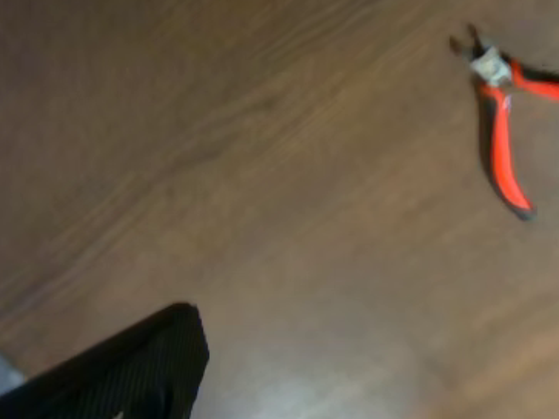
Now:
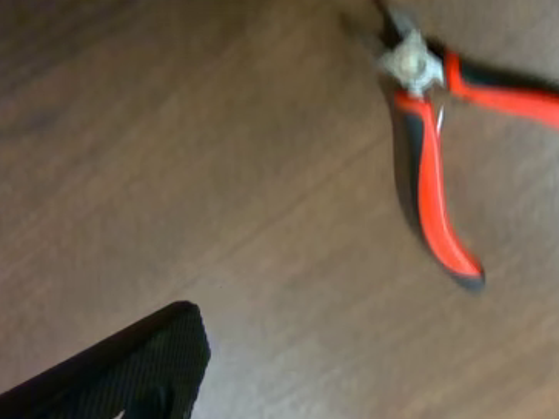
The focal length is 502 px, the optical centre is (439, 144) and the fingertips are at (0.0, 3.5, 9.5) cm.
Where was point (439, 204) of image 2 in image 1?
[506, 158]
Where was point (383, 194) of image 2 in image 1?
[469, 154]
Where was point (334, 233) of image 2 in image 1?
[435, 179]
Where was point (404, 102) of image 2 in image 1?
[485, 90]
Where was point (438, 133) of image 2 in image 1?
[506, 110]
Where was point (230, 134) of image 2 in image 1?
[372, 113]
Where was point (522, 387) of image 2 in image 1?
out of view
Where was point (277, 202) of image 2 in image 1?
[399, 157]
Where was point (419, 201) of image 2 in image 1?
[492, 156]
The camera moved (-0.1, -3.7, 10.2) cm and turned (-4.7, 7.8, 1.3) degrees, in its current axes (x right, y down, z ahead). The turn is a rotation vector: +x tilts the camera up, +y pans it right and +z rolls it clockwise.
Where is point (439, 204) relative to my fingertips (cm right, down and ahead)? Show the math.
In image 1: (506, 158)
Lens distortion: small
Corrected for the turn = (506, 158) rotated by (4.7, -7.8, -1.3) degrees = (437, 116)
Parallax in y = 116 - 204 = -88 px
Pixels from centre = 116 - 144 = -28 px
Depth = (focal length * move down - pixels from centre * move ahead) / parallax = (502 * (-3.7) - (-28) * 10.2) / (-88) = (-1857.4 - (-285.6)) / (-88) = -1571.8 / (-88) = 17.9 cm
Right of the camera = (x - centre x) * depth / focal length = (439 - 439) * 17.9 / 502 = 0.0 cm
Down from the camera = (y - centre y) * depth / focal length = (204 - 144) * 17.9 / 502 = 2.1 cm
Offset = (right, down, depth) - fingertips = (0.0, 2.1, 17.9) - (0.0, 3.5, 9.5) = (0.0, -1.4, 8.4) cm
Between the fingers? no
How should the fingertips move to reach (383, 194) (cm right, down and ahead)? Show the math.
In image 1: (469, 154)
Lens distortion: small
Corrected for the turn = (469, 154) rotated by (4.7, -7.8, -1.3) degrees = (400, 113)
Parallax in y = 113 - 194 = -81 px
Pixels from centre = 113 - 144 = -31 px
Depth = (focal length * move down - pixels from centre * move ahead) / parallax = (502 * (-3.7) - (-31) * 10.2) / (-81) = (-1857.4 - (-316.2)) / (-81) = -1541.2 / (-81) = 19.0 cm
Right of the camera = (x - centre x) * depth / focal length = (383 - 439) * 19.0 / 502 = -2.1 cm
Down from the camera = (y - centre y) * depth / focal length = (194 - 144) * 19.0 / 502 = 1.9 cm
Offset = (right, down, depth) - fingertips = (-2.1, 1.9, 19.0) - (0.0, 3.5, 9.5) = (-2.1, -1.6, 9.5) cm
Between the fingers? no
